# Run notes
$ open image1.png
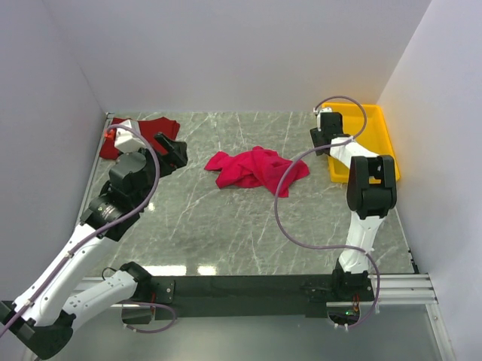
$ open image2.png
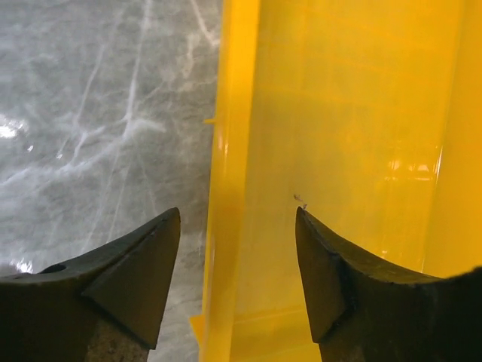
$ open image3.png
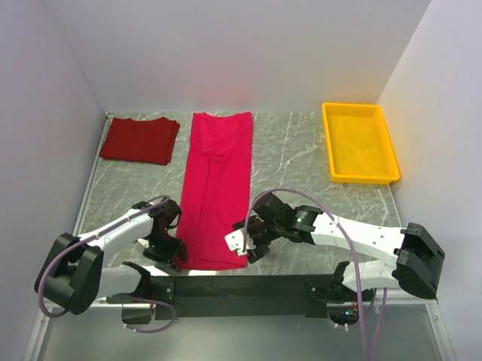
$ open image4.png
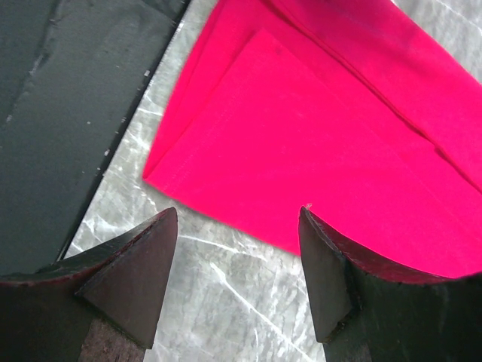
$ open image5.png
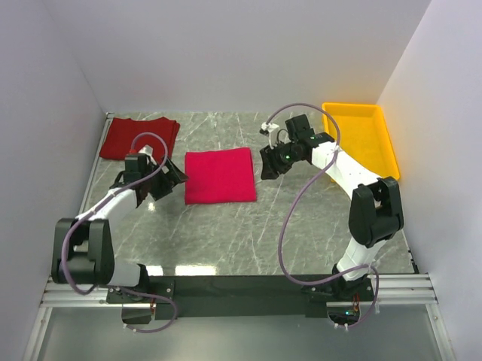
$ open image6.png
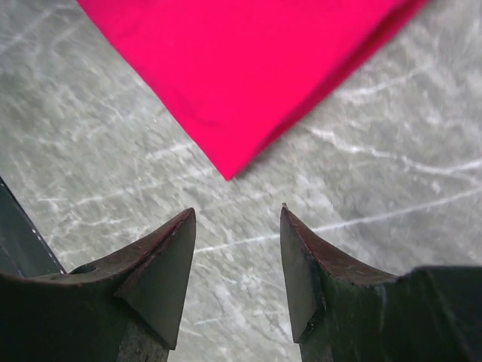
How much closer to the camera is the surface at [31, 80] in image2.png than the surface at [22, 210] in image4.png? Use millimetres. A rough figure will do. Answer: 52 mm.
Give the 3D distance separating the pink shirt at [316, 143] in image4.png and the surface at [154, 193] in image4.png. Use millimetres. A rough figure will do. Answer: About 141 mm.
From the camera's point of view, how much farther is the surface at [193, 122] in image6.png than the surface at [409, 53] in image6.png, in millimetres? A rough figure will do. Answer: About 46 mm.
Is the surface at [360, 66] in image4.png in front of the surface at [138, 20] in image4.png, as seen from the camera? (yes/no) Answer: No.
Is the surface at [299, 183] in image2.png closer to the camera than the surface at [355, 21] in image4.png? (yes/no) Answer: Yes.
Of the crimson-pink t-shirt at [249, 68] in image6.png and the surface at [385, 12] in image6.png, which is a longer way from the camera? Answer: The crimson-pink t-shirt at [249, 68] in image6.png.
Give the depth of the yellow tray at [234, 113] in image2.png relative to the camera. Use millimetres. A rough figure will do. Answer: About 128 mm.
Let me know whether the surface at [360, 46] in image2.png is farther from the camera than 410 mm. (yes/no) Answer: No.
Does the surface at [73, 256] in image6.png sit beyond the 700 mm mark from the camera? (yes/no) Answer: No.
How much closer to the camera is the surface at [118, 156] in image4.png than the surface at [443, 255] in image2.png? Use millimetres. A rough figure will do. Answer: 56 mm.
